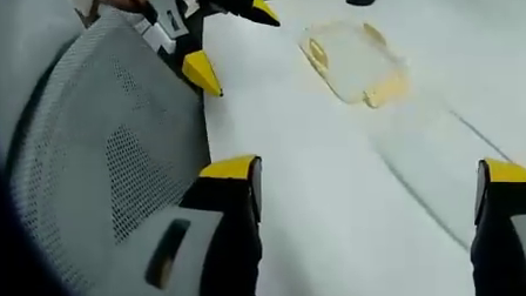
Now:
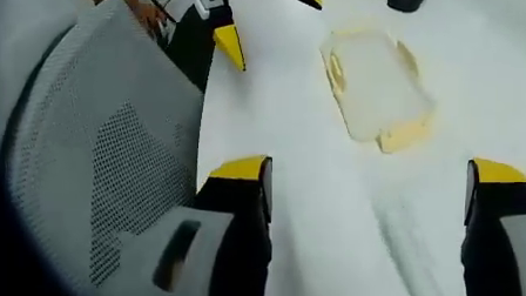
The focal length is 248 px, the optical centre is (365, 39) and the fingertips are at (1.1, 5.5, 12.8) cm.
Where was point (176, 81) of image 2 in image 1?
[176, 85]
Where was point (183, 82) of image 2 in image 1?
[182, 86]
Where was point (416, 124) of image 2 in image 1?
[395, 83]
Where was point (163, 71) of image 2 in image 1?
[164, 75]
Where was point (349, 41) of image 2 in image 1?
[322, 32]
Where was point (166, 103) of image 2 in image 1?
[170, 104]
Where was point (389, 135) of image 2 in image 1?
[373, 93]
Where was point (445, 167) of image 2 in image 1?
[428, 111]
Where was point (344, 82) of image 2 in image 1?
[326, 60]
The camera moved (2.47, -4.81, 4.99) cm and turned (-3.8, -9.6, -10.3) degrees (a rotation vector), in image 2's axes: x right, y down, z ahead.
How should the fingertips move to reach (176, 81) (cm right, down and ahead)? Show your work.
Same point in image 1: (176, 85)
Lens distortion: large, but it mostly cancels out here
Without the rotation = (176, 85) rotated by (3.8, 9.6, 10.3) degrees = (232, 37)
Disparity in x = 232 - 176 = 56 px
Pixels from centre = 232 - 365 = -133 px
Depth = (focal length * move right - pixels from centre * move ahead) / disparity = (248 * 2.47 - (-133) * 4.99) / 56 = (612.56 - (-663.67)) / 56 = 1276.23 / 56 = 22.8 cm
Right of the camera: about -22.4 cm
Down from the camera: about 5.0 cm
From the fingertips = (right, down, depth) - fingertips = (-22.4, 5.0, 22.8) - (1.1, 5.5, 12.8) = (-23.5, -0.5, 10.0) cm
Between the fingers? no
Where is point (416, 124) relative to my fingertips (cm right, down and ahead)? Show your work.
Same point in image 1: (395, 83)
Lens distortion: too large to triangulate
Estimated depth: about 26.5 cm
Right of the camera: about 5.8 cm
Down from the camera: about 9.6 cm
From the fingertips = (right, down, depth) - fingertips = (5.8, 9.6, 26.5) - (1.1, 5.5, 12.8) = (4.7, 4.1, 13.7) cm
Between the fingers? no
